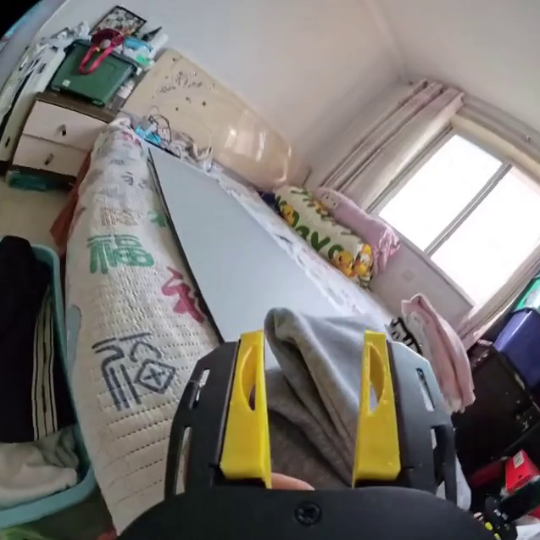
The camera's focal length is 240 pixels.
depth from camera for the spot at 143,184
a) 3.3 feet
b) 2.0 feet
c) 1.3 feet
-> a)
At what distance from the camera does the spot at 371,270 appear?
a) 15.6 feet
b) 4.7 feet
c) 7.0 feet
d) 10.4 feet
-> d)
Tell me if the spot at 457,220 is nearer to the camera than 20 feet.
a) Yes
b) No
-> a)
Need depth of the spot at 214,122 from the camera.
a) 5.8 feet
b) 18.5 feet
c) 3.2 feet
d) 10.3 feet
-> d)
